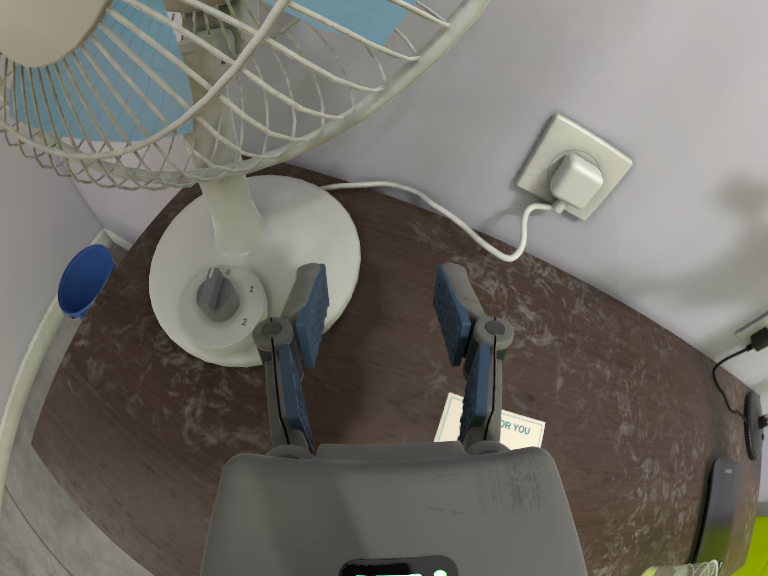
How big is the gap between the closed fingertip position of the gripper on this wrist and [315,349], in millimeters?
38

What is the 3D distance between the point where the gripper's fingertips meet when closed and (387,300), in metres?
0.127

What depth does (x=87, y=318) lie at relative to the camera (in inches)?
7.87

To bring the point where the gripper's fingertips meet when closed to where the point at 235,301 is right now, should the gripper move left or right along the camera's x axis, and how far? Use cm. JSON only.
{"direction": "left", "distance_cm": 10.4}

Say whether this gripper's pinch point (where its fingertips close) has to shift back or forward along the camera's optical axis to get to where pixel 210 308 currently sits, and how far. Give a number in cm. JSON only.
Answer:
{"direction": "forward", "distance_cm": 3.8}

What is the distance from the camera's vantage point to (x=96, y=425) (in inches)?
6.21

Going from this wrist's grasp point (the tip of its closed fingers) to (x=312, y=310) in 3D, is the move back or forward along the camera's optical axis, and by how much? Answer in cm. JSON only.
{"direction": "back", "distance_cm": 2.4}

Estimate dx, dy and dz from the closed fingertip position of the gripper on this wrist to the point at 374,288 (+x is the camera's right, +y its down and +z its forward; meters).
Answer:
(-0.008, -0.005, 0.131)

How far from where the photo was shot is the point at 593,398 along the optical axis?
242 millimetres

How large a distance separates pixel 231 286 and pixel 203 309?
0.027 metres

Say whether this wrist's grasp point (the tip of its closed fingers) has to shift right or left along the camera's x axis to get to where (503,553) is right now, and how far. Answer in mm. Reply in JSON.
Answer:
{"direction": "right", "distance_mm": 21}

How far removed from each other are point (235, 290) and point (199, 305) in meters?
0.031

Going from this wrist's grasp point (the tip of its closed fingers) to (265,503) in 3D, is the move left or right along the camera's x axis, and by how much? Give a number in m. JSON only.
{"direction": "left", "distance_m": 0.020}

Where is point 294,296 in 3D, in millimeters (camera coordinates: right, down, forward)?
(-36, 3, 117)

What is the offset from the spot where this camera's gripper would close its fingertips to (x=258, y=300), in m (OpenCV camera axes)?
(-0.091, 0.004, 0.070)

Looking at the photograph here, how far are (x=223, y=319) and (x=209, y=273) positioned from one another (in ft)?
0.112

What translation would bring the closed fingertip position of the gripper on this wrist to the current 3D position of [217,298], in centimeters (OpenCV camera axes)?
(-11.4, 0.2, 4.9)

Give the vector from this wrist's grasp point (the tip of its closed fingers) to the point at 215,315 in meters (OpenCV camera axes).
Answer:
(-0.115, 0.014, 0.047)

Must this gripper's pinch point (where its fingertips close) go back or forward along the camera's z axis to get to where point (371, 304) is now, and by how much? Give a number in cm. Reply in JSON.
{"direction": "forward", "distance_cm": 12.3}

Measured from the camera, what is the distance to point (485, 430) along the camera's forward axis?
7.6 centimetres
